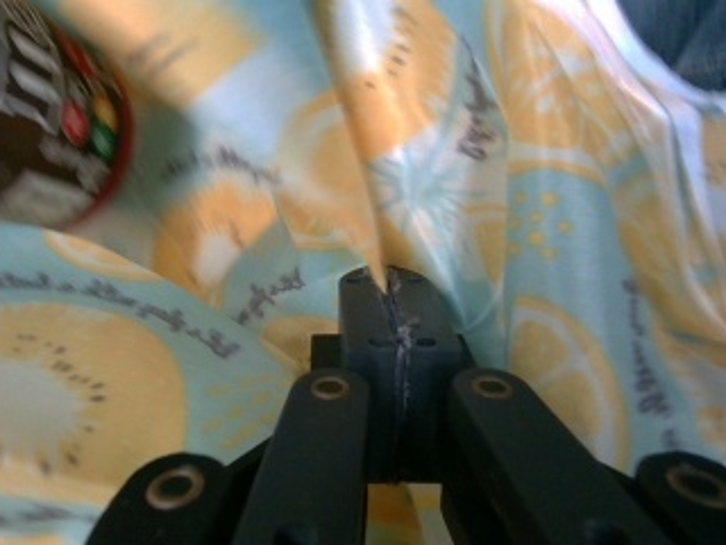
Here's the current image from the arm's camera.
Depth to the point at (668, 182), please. Approximately 119 mm
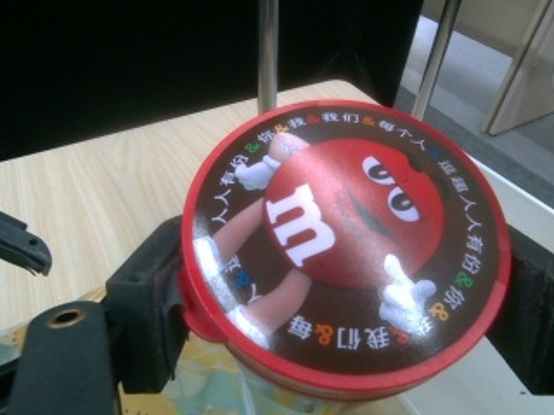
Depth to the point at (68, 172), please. Approximately 421 mm
